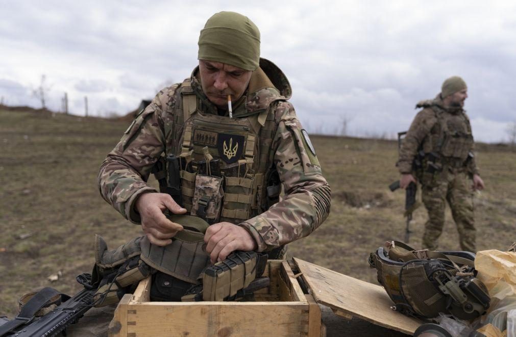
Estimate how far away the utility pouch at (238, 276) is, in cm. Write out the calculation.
Opposite edges: (201, 293), (267, 256)
True size ≈ 32.3 cm
Size in the image = √((267 − 201)² + (293 − 256)²) = 76 px
Focal length ≈ 420 px
Distance = focal length × true size ÷ size in the image = 420 × 32.3 ÷ 76 = 178.5 cm
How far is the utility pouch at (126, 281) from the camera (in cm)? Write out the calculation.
Opposite edges: (93, 305), (144, 262)
True size ≈ 33.1 cm
Size in the image = √((144 − 93)² + (305 − 262)²) = 67 px
Distance = focal length × true size ÷ size in the image = 420 × 33.1 ÷ 67 = 207.5 cm
